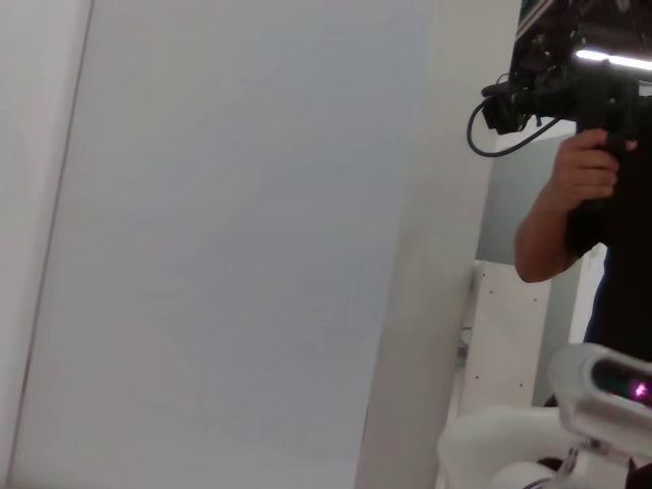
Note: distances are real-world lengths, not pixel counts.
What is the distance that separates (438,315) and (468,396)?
208mm

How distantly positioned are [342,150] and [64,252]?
0.33 m

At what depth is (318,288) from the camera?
0.69 meters

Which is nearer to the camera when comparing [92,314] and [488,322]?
[92,314]

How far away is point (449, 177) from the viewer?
1.52 metres

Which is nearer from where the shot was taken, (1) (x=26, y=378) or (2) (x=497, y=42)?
(1) (x=26, y=378)

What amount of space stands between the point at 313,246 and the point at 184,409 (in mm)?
231

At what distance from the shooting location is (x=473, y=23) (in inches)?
60.33

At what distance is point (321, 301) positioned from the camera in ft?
2.25

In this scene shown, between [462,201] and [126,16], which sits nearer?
[126,16]

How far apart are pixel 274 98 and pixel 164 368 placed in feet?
1.07

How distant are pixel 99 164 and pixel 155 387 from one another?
258mm

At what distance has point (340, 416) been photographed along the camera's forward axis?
683 mm

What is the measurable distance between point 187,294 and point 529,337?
1.08 metres

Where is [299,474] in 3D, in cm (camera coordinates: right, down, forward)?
(-2.2, 24.9, 68.4)

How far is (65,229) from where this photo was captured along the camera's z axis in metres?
0.70

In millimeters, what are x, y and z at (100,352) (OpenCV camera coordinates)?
(-245, 119, 700)

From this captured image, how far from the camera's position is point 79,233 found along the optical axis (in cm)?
70.2

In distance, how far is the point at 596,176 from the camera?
25.70 inches

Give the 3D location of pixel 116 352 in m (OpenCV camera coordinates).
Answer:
(-0.227, 0.118, 0.699)

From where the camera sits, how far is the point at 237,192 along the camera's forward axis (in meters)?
0.69
